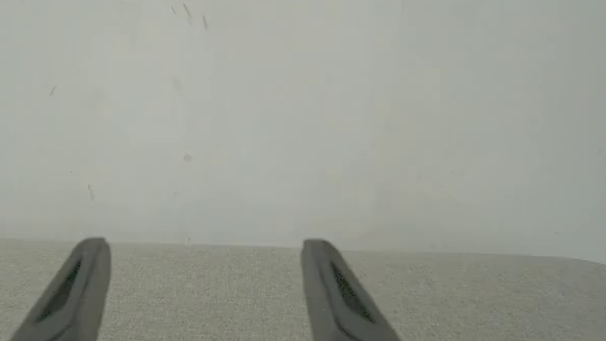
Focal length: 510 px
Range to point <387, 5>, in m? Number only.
0.545
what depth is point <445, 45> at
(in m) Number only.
0.565
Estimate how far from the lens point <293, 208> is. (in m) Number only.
0.626
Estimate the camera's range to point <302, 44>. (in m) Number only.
0.553
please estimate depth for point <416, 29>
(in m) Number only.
0.556
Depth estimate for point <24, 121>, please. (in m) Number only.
0.561
